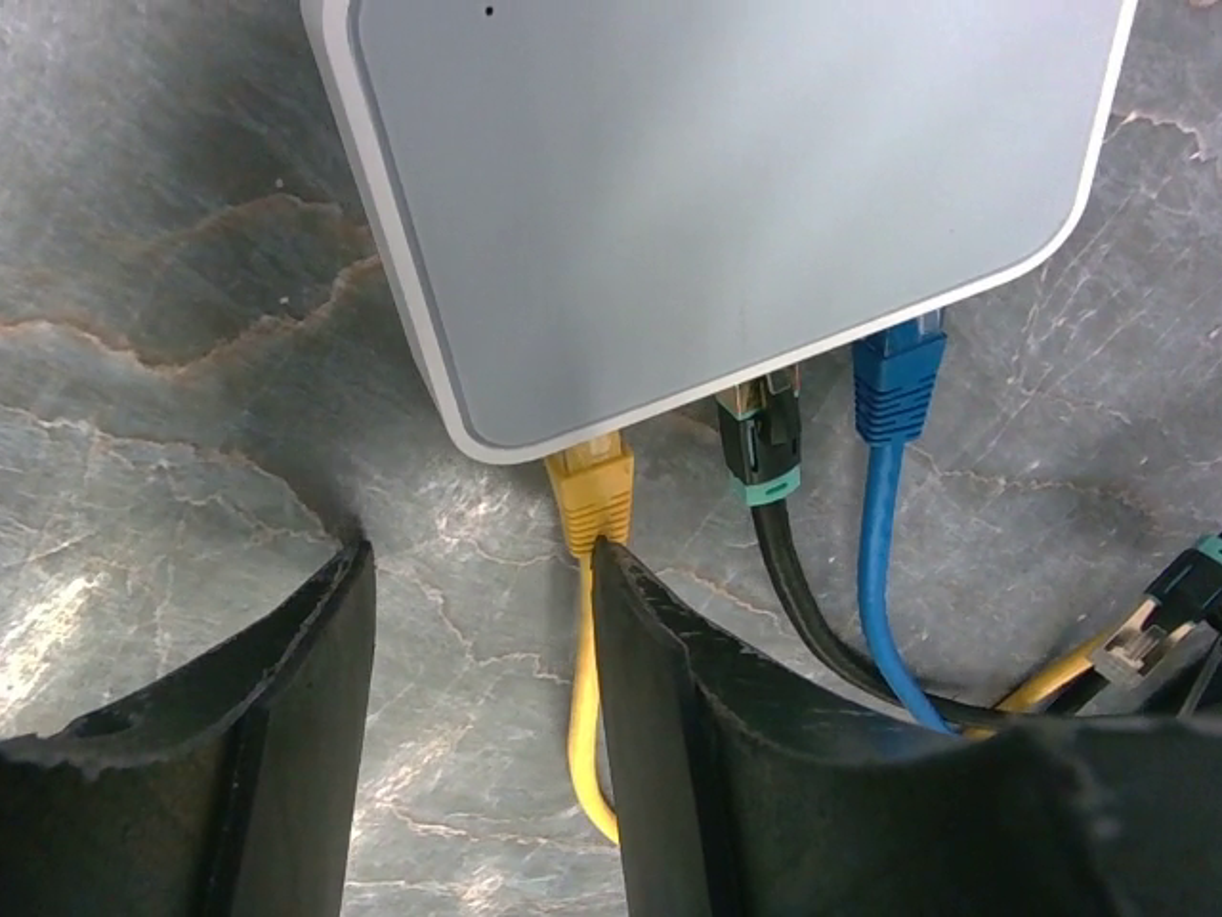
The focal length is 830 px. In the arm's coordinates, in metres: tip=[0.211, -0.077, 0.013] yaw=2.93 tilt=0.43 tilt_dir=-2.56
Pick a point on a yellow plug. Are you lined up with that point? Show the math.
Yellow plug: pixel (590, 469)
Going straight down, the gripper lands at: (470, 537)
Error right in the image ≈ 0.016 m
Error up in the image ≈ 0.022 m
Image right, in the arm's axes = (cos(yaw), sin(yaw)) = (cos(2.93), sin(2.93)) = (-0.978, 0.210)
Image up, in the arm's axes = (-sin(yaw), cos(yaw)) = (-0.210, -0.978)
Move = error right × image right + error up × image up = 0.016 × (-0.978, 0.210) + 0.022 × (-0.210, -0.978) = (-0.020, -0.018) m
Target = tip + move = (0.211, -0.077) + (-0.020, -0.018) = (0.191, -0.095) m
Length of the move = √((-0.020)² + (-0.018)²) = 0.027 m
Lined up (within 0.02 m)? 0.027 ≥ 0.02, so no
